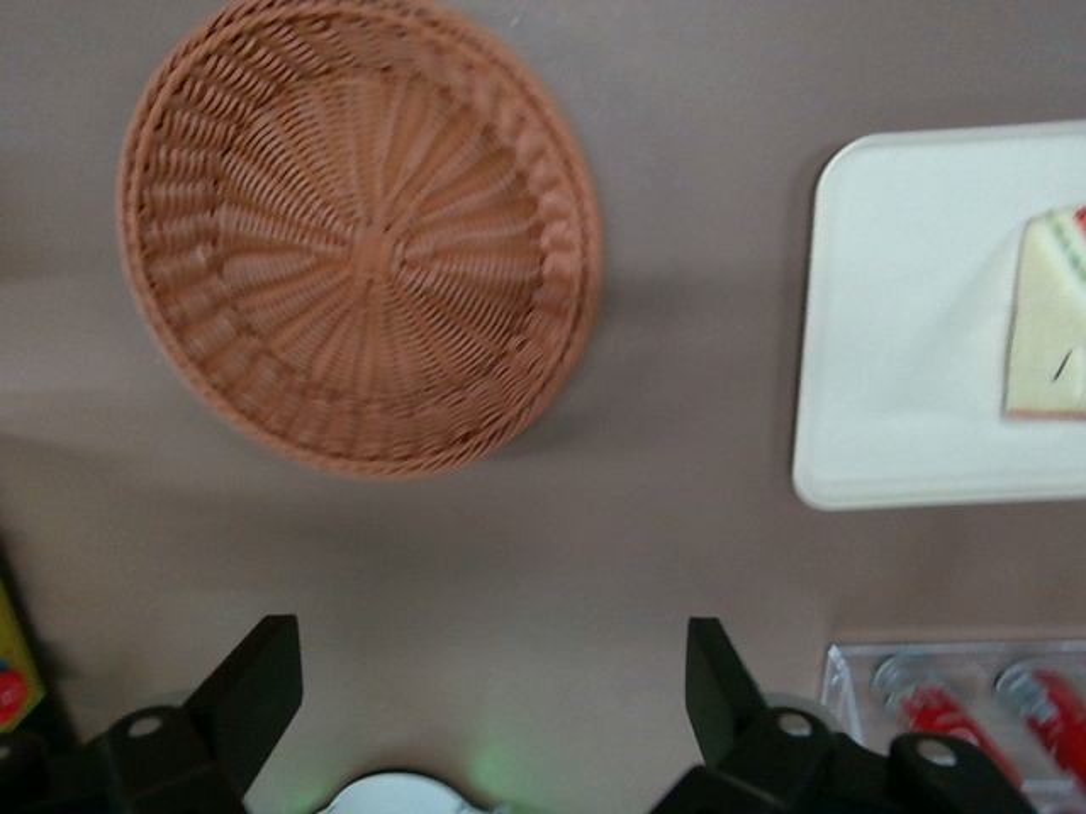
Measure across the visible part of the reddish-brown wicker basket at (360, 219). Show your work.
True size ≈ 28.6 cm
Opposite edges: (123, 238), (599, 238)
Size in the image = 599 - 123 = 476 px
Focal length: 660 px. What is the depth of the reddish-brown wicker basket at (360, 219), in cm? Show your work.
Depth = focal length · true size / size in the image = 660 · 28.6 / 476 = 39.7 cm
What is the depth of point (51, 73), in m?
0.410
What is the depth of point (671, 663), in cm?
57.7
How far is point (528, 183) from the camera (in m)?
0.412
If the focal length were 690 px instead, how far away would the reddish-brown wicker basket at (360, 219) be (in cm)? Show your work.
Depth = focal length · true size / size in the image = 690 · 28.6 / 476 = 41.5 cm
